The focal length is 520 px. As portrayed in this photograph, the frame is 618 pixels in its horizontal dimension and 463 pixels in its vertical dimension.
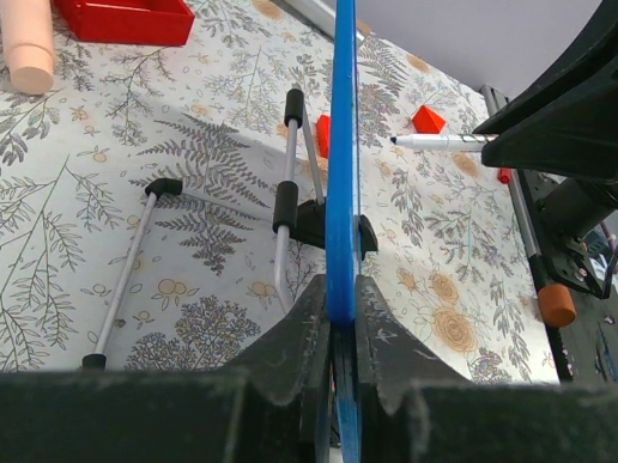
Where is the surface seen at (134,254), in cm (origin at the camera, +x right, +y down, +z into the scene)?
(-10.4, 1.4, 31.8)

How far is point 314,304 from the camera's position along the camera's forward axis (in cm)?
11.5

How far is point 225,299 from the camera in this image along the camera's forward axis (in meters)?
0.328

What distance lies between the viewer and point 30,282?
0.921 ft

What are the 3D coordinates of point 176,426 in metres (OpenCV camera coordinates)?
(-0.008, 0.012, 0.033)

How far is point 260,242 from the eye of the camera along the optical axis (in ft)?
1.222

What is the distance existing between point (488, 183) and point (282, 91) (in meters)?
0.265

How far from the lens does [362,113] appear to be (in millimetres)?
563

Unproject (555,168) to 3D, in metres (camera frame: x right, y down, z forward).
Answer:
(0.138, -0.036, 0.278)

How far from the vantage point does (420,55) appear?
2.563ft

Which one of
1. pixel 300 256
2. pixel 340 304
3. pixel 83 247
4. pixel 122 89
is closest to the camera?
pixel 340 304

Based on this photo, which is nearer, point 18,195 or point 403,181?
point 18,195

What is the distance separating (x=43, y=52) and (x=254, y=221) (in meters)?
0.182

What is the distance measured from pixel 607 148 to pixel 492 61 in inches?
22.30

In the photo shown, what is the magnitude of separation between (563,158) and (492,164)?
1.57 inches

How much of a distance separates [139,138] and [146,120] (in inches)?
0.92

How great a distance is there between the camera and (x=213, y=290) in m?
0.329

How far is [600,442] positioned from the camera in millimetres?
30

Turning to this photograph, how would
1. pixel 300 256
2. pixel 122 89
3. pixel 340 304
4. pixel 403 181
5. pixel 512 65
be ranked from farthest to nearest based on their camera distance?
pixel 512 65, pixel 403 181, pixel 122 89, pixel 300 256, pixel 340 304

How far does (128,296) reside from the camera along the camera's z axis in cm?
30.1

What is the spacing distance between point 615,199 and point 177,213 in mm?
437

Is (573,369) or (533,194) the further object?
(533,194)

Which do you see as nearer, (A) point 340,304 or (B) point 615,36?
(A) point 340,304
